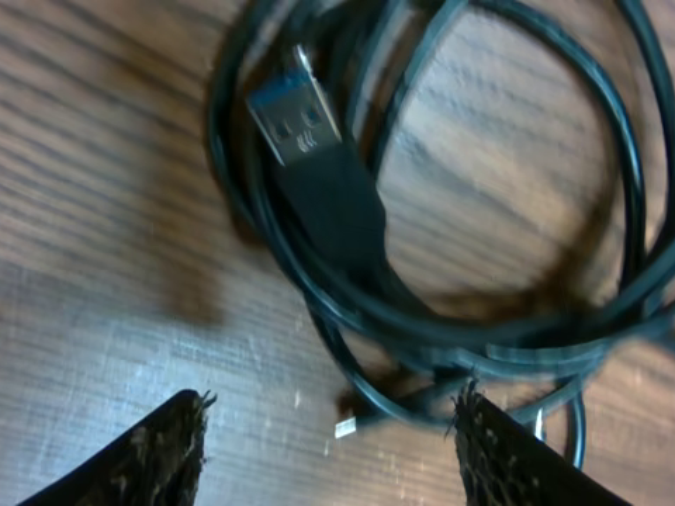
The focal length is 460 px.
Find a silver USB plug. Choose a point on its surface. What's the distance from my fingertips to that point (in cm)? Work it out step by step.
Where the fingertips would meet: at (329, 415), depth: about 9.5 cm
Silver USB plug: at (291, 111), depth: about 8.3 cm
Ahead = object depth - fingertip depth = 8.3 - 9.5 = -1.2 cm
Right of the fingertips: about -0.7 cm
Down from the fingertips: about -5.9 cm
Straight-line distance = sqrt(ahead^2 + right^2 + down^2) = sqrt((-1.2)^2 + (-0.7)^2 + (-5.9)^2) = 6.1 cm
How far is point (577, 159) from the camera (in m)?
0.122
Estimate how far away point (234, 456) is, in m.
0.127
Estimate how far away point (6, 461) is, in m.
0.114
